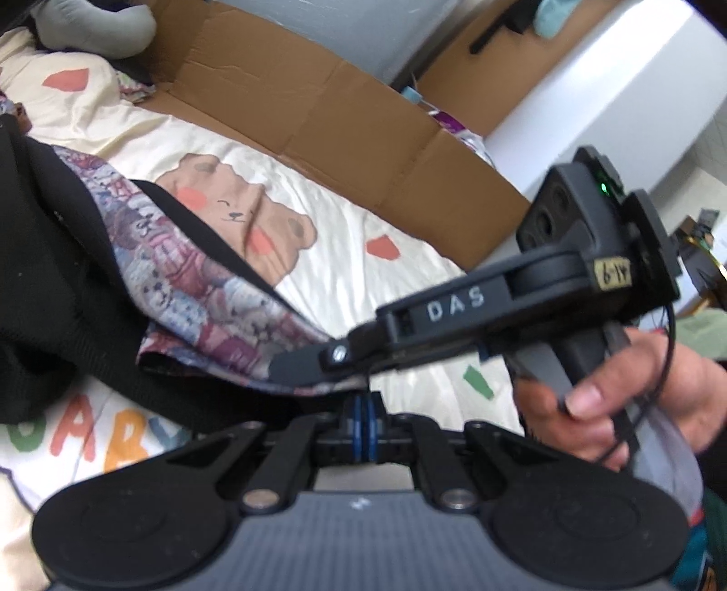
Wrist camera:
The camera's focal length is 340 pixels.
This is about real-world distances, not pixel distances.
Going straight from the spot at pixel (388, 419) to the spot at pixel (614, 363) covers 10.8 cm.
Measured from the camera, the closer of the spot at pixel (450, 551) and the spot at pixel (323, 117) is the spot at pixel (450, 551).
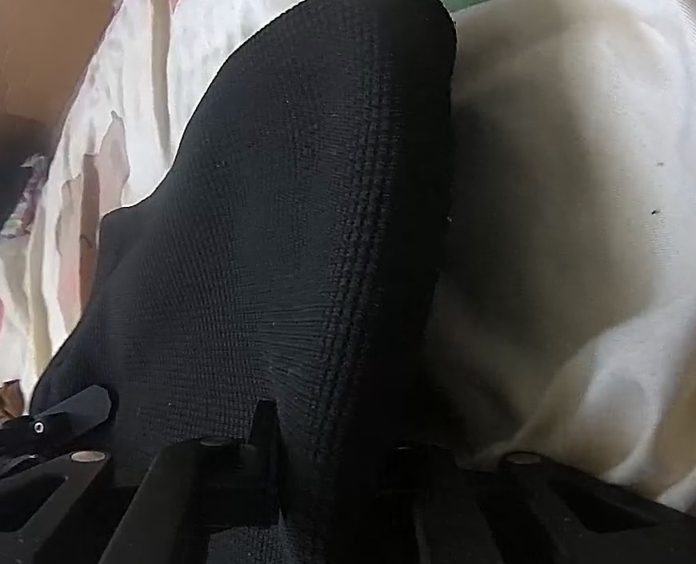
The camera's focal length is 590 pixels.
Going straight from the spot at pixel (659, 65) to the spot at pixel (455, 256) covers 6.8 cm.
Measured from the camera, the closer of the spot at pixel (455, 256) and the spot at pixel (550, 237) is the spot at pixel (550, 237).
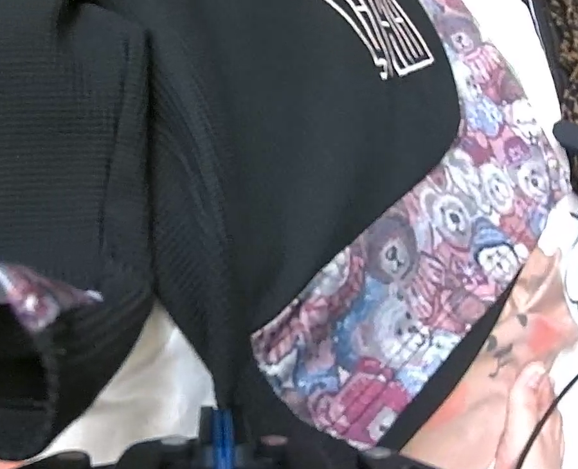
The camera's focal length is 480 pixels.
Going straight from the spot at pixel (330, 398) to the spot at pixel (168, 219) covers 10.5 cm.
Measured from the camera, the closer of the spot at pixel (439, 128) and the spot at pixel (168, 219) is the spot at pixel (168, 219).
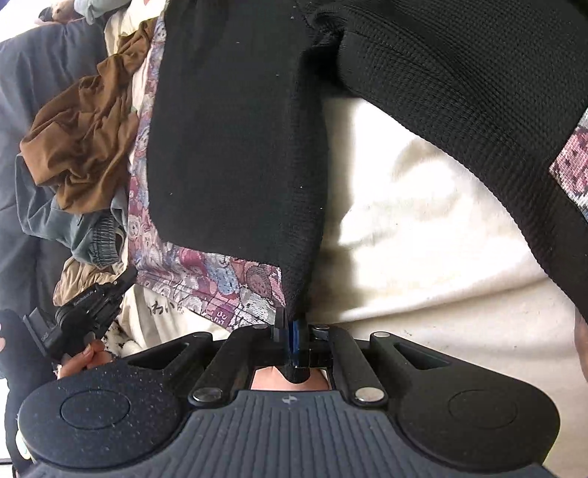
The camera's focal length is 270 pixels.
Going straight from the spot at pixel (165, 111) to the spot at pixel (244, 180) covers 18.9 cm.
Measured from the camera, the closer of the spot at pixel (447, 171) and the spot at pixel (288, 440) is the spot at pixel (288, 440).
